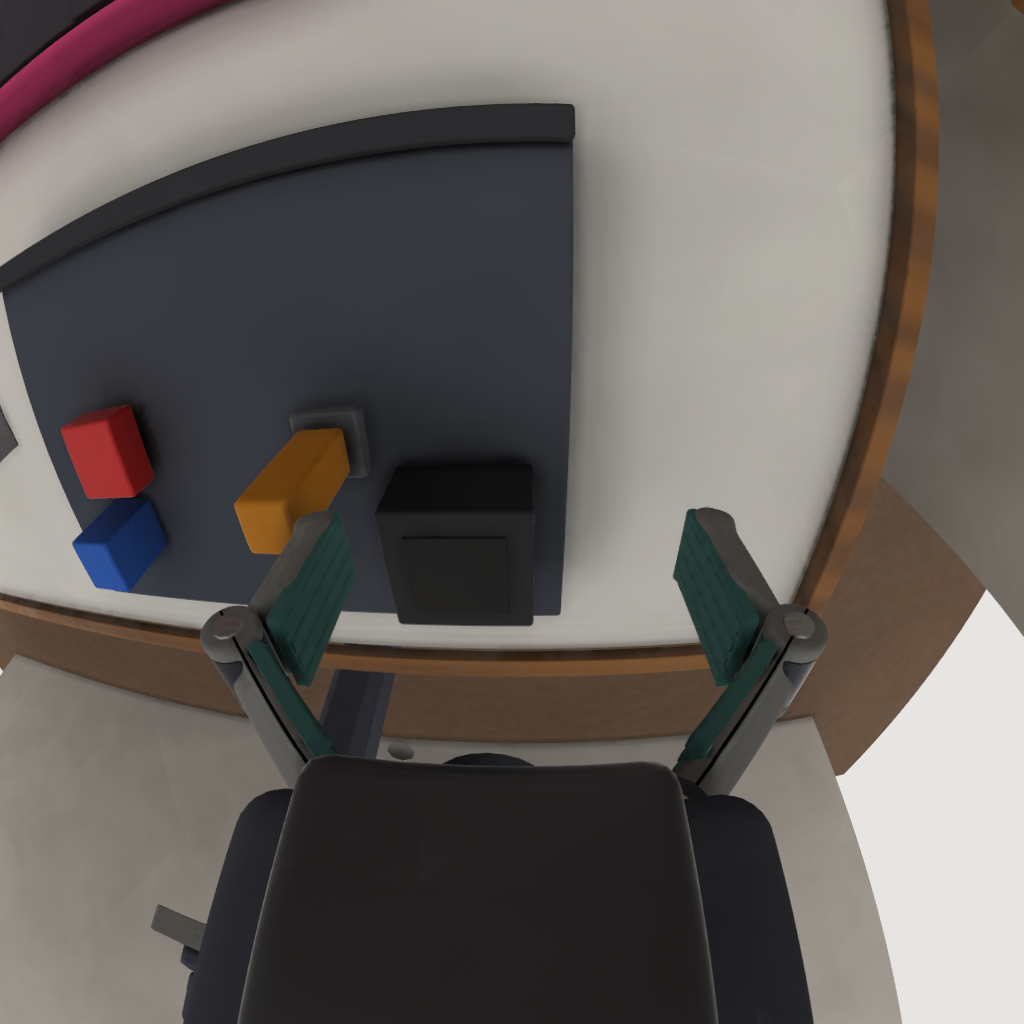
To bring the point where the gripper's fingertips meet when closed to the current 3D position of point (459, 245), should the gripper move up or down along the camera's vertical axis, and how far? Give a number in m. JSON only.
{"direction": "up", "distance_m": 0.115}

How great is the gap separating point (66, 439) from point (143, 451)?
0.051 meters

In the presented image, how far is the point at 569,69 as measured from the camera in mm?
155

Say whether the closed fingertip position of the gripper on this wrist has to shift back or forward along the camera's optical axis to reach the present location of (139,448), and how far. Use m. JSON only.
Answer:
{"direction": "forward", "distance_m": 0.068}

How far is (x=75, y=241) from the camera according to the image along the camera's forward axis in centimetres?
14.4

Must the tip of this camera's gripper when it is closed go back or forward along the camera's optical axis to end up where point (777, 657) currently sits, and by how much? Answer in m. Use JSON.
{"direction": "back", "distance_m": 0.054}

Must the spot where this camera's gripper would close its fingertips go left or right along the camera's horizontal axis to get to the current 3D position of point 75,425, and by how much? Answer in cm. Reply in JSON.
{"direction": "left", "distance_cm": 23.2}

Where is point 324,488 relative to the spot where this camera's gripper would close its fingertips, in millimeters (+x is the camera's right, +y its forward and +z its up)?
(-66, 23, 17)

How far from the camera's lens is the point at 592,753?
170.0 centimetres

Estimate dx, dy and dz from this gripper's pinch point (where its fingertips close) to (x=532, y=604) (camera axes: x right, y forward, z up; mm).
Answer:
(9, 82, -33)

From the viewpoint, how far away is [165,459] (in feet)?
0.743

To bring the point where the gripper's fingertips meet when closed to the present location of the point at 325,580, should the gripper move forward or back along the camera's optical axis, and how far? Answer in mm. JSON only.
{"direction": "back", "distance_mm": 18}

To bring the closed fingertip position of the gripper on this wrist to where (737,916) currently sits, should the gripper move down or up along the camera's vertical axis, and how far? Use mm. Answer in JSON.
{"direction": "down", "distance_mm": 34}

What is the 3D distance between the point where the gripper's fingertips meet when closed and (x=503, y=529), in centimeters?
5.8

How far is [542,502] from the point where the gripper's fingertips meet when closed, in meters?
0.103

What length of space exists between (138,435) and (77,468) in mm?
47

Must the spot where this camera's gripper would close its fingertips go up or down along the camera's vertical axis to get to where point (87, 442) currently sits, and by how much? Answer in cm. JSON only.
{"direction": "up", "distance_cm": 4.6}

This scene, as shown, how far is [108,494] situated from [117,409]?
4.9 centimetres

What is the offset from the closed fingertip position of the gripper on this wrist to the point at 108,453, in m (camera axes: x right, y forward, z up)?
(-0.209, 0.051, 0.039)

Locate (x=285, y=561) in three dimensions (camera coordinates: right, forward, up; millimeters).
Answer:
(-56, 110, -12)
